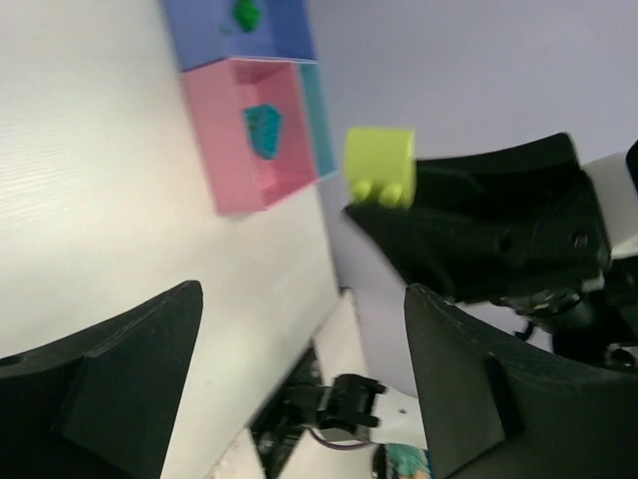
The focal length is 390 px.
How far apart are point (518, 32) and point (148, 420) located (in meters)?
0.67

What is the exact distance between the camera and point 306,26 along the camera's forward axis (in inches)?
22.64

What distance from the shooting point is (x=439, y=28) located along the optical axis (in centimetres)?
60.1

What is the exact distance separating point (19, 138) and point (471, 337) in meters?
0.34

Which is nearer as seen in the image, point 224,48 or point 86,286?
point 86,286

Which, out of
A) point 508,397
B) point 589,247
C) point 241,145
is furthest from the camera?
point 241,145

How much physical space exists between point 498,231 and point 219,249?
1.185 ft

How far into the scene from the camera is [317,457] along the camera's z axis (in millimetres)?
683

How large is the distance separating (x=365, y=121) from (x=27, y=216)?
21.32 inches

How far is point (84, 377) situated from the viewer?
2.87 inches

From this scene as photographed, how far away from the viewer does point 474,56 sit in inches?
23.49

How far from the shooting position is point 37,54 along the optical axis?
30.3cm

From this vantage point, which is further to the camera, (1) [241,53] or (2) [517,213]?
(1) [241,53]

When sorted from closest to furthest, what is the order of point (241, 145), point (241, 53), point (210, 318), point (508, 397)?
1. point (508, 397)
2. point (241, 145)
3. point (210, 318)
4. point (241, 53)

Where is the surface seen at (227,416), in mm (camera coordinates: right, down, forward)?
(-114, 220, 481)

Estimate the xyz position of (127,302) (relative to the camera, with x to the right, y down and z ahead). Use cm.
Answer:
(-18.0, 5.9, 36.4)

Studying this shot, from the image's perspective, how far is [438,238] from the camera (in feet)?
0.63

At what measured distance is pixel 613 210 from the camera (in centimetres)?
18.7

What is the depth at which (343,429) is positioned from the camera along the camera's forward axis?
511 millimetres

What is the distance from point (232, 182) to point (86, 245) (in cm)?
17.3

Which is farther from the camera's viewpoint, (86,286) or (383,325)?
(383,325)

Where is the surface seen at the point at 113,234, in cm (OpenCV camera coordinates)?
(-18.8, -0.4, 35.5)

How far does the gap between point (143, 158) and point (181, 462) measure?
0.32 m
